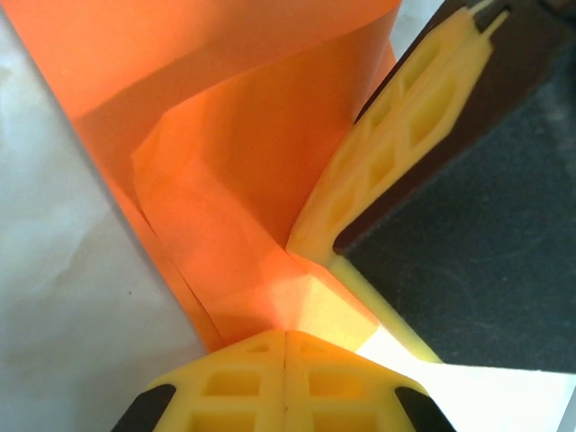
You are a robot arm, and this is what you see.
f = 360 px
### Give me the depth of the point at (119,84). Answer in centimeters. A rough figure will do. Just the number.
7

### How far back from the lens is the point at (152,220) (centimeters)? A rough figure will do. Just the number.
7

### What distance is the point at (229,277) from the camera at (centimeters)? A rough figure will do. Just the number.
9

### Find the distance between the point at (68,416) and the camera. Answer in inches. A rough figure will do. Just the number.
3

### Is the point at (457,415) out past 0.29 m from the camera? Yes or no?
No.

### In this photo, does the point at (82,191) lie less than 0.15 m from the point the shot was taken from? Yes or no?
Yes.

